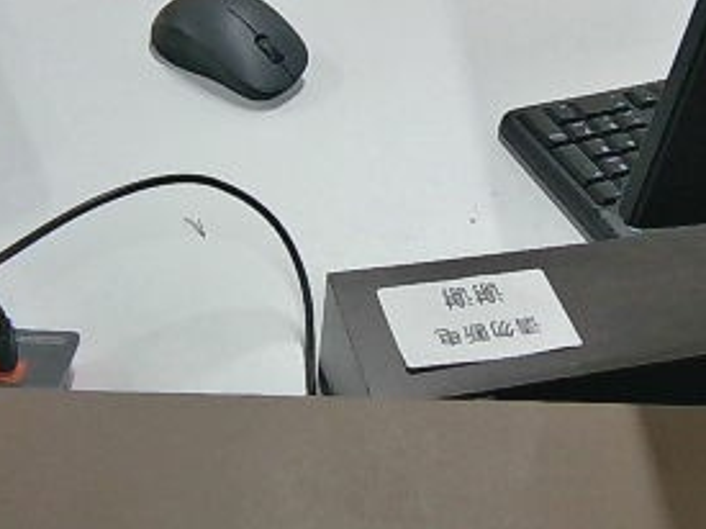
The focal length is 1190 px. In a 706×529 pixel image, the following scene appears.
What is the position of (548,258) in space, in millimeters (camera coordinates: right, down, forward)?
(91, -3, 546)

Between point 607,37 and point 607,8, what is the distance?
0.138 feet

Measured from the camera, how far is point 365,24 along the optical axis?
812 mm

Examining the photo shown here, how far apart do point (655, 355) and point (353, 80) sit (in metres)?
0.329

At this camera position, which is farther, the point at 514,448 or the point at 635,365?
the point at 635,365

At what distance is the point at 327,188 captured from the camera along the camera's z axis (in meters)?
0.678

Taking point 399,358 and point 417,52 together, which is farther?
point 417,52

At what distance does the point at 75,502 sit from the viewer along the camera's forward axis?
38.9 centimetres

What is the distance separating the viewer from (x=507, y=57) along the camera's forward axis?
79.4 cm

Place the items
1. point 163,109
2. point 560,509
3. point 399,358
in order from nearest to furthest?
1. point 560,509
2. point 399,358
3. point 163,109

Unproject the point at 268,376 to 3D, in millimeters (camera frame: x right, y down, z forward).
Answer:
(-39, 52, 570)

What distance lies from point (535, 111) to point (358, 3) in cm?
18.1

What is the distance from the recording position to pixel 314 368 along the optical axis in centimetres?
57.6

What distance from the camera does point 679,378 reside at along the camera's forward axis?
51.0 cm

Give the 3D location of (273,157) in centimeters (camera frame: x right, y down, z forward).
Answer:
(-4.6, -6.2, 69.3)

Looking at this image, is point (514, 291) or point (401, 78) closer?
point (514, 291)

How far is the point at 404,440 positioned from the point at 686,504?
9.9 centimetres

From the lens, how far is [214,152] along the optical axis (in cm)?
69.2

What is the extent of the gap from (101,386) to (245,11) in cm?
28.6

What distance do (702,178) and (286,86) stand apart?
1.126ft

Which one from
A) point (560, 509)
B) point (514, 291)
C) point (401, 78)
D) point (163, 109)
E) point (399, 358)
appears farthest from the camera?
point (401, 78)

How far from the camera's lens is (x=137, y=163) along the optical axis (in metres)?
0.681

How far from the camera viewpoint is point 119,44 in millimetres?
765
